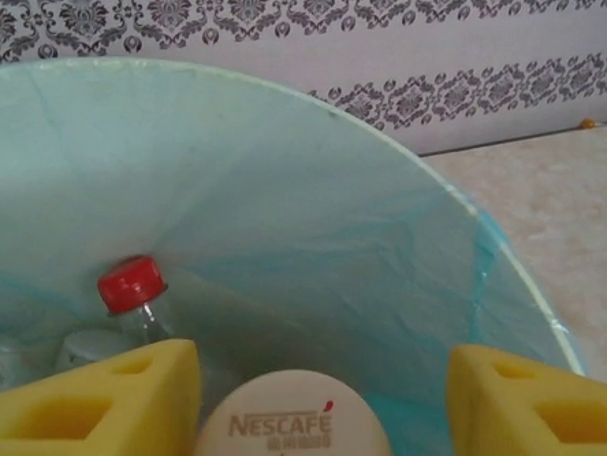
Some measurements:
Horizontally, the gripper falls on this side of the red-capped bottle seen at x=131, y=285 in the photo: right
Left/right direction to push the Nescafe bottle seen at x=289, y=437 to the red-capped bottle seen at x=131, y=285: left.
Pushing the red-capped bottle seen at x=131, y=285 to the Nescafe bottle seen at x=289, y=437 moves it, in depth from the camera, closer
